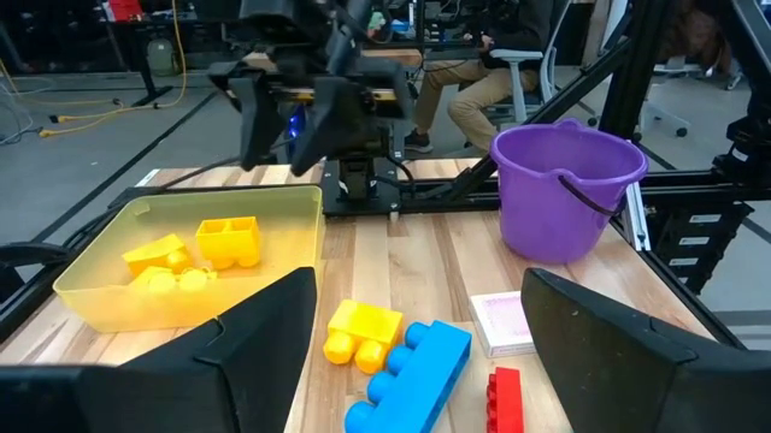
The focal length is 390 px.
The yellow plastic building brick at (365, 325) is positioned to the gripper's left.
The horizontal offset in the image from the tool tip to the yellow bin at (118, 307) is 10.9 inches left.
Depth-wise, along the approach, the yellow plastic building brick at (365, 325) lies in front of the fingers by 8.5 inches.
The fingertips would draw level with the yellow bin at (118, 307) after a forward move of 9.1 inches.
In the eye-in-hand camera, the up/down gap between the gripper's aim and the yellow bin at (118, 307) is 6.1 inches down.
